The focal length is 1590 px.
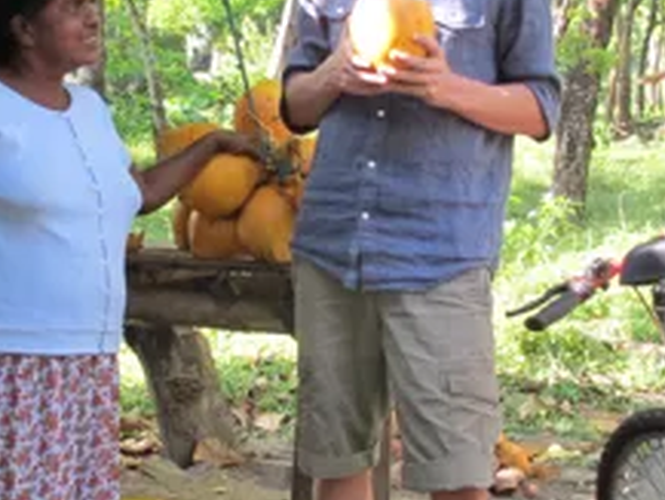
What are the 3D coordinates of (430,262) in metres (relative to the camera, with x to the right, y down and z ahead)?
(0.22, 0.03, 3.70)

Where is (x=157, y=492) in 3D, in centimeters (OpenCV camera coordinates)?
(-66, 91, 594)

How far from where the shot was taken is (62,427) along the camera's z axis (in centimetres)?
370

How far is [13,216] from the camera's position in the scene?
3.61 m

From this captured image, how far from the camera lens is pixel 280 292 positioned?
177 inches

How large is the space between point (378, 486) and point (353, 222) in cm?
155

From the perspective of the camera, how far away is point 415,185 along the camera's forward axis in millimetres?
3712

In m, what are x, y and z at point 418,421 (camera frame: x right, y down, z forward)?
(0.20, 0.40, 3.69)

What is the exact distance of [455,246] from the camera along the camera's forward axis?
371 centimetres

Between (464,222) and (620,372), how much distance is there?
5375 mm

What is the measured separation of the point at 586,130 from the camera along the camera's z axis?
15258mm

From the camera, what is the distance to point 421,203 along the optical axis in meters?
3.71

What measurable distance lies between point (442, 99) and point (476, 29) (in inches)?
11.6

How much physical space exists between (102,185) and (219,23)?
58.0 feet

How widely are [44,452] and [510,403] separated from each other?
15.4 feet

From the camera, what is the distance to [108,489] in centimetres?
389

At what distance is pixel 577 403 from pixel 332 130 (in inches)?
185

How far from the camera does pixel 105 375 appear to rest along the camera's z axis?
12.5 ft
